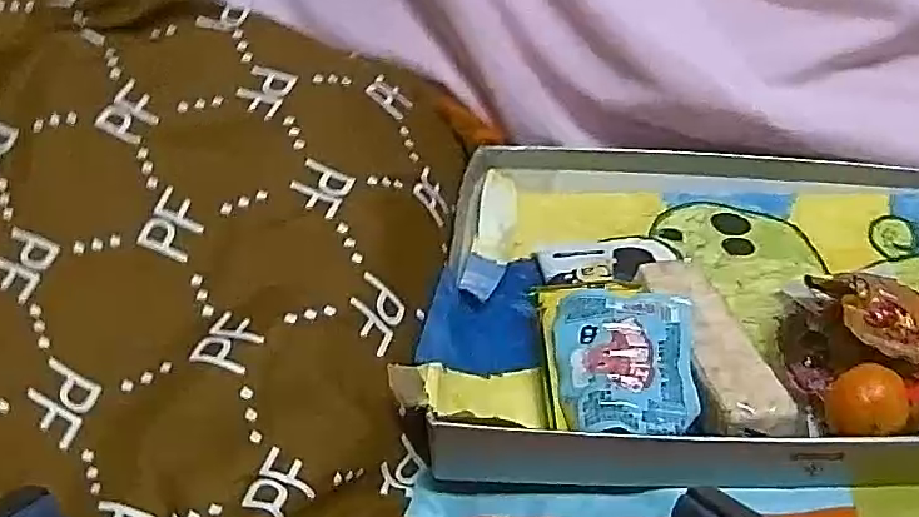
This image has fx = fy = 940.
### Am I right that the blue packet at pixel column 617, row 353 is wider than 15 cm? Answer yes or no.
no

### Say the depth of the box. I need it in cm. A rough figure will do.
39 cm

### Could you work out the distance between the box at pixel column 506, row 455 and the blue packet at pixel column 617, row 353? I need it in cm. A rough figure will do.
7 cm

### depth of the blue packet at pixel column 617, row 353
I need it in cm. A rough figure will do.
40 cm

